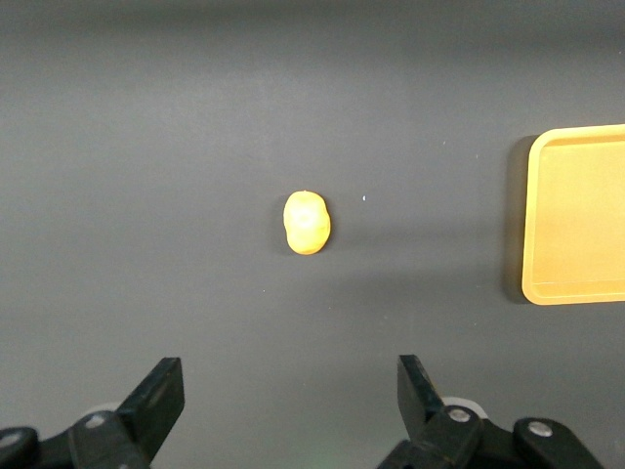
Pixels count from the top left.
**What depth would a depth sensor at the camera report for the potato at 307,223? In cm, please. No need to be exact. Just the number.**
54

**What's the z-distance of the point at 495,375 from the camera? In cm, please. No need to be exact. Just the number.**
64

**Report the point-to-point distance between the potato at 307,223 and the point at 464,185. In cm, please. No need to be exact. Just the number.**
25

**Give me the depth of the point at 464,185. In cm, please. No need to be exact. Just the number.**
57

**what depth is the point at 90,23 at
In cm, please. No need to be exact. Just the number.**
54

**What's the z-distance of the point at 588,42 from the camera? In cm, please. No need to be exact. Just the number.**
53

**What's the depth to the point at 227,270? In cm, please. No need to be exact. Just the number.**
61

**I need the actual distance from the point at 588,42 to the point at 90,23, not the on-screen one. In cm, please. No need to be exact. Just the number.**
71

